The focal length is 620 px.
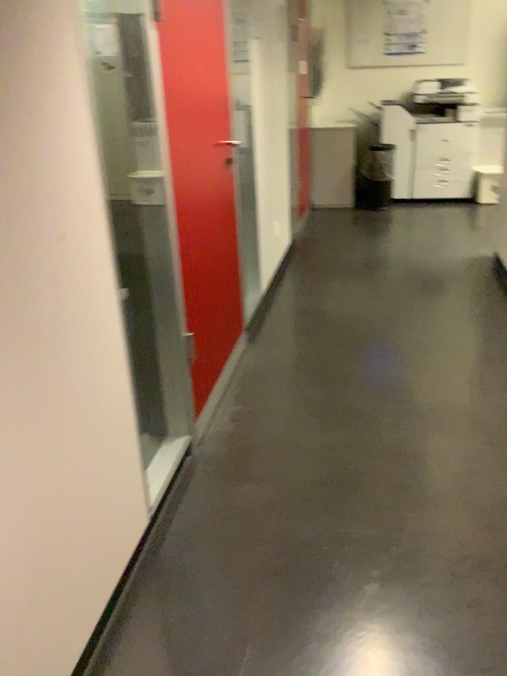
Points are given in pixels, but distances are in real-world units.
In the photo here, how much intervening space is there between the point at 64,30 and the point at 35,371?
0.76m

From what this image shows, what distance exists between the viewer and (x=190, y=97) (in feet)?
7.85

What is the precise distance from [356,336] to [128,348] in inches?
57.5

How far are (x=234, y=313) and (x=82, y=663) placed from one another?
6.35 feet

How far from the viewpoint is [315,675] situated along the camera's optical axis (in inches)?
59.8

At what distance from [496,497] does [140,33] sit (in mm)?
1862

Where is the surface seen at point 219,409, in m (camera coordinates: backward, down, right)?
(-2.70, 0.31, -0.15)

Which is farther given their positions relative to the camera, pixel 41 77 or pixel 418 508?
pixel 418 508

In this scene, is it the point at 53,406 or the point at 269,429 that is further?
the point at 269,429

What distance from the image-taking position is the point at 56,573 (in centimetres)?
140

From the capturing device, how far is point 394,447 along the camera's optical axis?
237cm

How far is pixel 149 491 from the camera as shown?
212cm

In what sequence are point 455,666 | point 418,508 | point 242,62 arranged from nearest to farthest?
point 455,666
point 418,508
point 242,62

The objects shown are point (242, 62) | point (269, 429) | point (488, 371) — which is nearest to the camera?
point (269, 429)

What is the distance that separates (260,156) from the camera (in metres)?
3.95

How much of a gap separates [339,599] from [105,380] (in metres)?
0.88

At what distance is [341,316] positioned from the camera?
3.57 meters

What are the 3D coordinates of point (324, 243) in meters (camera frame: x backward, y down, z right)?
(-4.96, -0.76, 0.57)

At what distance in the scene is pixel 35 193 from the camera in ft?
4.10

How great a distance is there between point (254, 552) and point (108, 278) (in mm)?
938

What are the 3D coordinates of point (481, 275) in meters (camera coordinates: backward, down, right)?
(-4.10, -0.42, 1.53)

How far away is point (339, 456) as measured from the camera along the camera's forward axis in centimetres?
234

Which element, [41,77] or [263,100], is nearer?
[41,77]
